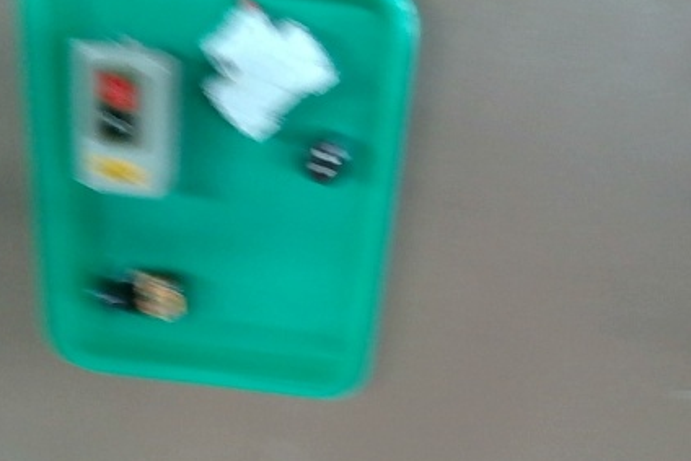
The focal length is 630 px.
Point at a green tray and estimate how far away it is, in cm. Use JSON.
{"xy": [276, 251], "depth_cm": 51.7}
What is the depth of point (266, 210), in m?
0.50
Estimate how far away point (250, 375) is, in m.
0.54
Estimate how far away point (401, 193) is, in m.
0.50
